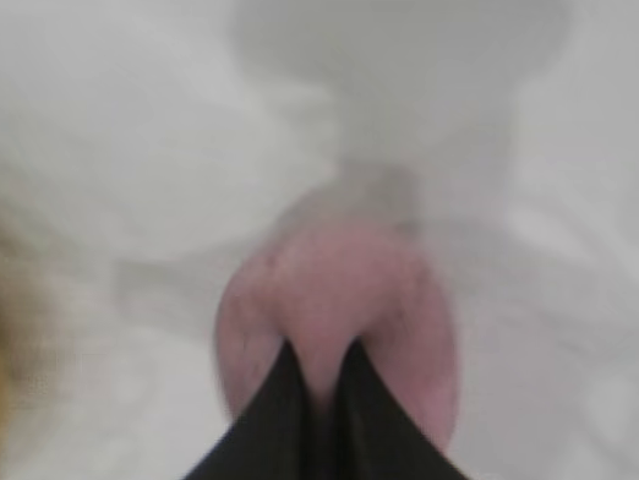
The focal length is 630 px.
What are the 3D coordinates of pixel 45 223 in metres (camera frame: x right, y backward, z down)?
(-0.088, -0.205, -0.005)

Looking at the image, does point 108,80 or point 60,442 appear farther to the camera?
point 60,442

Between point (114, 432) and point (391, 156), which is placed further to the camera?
point (114, 432)

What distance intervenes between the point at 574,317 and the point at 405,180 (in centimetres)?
6.6

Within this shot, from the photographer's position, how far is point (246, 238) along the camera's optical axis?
0.645 feet

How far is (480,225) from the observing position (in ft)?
0.612

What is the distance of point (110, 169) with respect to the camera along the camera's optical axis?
198 millimetres

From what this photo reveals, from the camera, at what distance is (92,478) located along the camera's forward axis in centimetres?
22.6

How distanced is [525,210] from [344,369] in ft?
0.326

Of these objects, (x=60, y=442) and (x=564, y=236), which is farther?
(x=60, y=442)

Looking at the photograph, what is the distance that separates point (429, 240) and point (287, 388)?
0.100 metres

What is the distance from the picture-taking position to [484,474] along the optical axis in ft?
0.676

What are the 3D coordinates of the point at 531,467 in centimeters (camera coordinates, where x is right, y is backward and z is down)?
(6.8, -20.3, 7.2)

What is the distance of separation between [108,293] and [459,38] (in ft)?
0.444

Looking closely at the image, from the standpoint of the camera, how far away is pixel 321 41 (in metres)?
0.178

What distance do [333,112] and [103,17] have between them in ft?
0.240

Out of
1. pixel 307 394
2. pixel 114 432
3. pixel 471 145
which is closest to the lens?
pixel 307 394

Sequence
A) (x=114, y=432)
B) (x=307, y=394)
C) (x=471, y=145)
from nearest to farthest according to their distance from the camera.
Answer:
(x=307, y=394)
(x=471, y=145)
(x=114, y=432)

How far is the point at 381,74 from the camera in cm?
17.9

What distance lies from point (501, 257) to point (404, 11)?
7.7 cm

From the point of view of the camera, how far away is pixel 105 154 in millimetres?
197

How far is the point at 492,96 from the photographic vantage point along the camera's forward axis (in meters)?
0.176

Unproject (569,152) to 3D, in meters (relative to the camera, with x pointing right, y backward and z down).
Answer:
(0.071, -0.177, -0.025)
